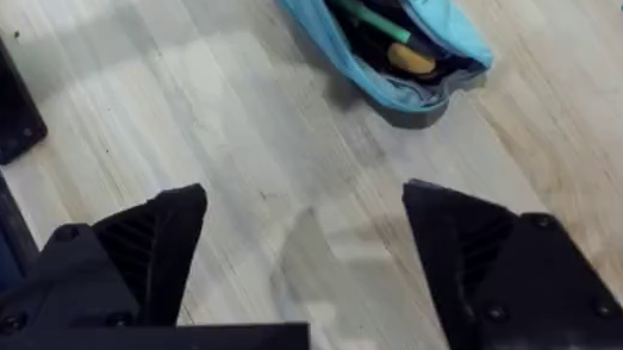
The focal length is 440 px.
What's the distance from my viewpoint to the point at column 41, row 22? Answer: 0.466 m.
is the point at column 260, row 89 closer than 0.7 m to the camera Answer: Yes.
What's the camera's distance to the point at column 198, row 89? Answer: 0.435 m.
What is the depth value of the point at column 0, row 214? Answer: 0.460 m.
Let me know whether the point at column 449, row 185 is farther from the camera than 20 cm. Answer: Yes.
